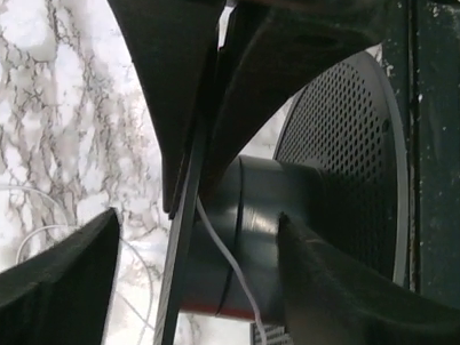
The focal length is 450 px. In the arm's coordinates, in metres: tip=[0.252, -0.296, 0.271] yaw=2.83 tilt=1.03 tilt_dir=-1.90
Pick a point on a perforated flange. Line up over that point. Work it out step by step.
Perforated flange: pixel (342, 129)
Spot straight below the gripper: (197, 225)
Offset right in the image ≈ 0.059 m
Offset up in the image ≈ 0.040 m
Image right, in the arm's axes = (cos(yaw), sin(yaw)) = (cos(2.83), sin(2.83)) = (-0.952, 0.307)
Image up, in the arm's axes = (-sin(yaw), cos(yaw)) = (-0.307, -0.952)
Move = offset right × image right + offset up × image up = 0.059 × (-0.952, 0.307) + 0.040 × (-0.307, -0.952) = (-0.068, -0.020) m
New position = tip + move = (0.252, -0.296) + (-0.068, -0.020) = (0.184, -0.316) m
Length of the move = √((-0.068)² + (-0.020)²) = 0.071 m
Lined up already (within 0.02 m)? 0.071 ≥ 0.02, so no
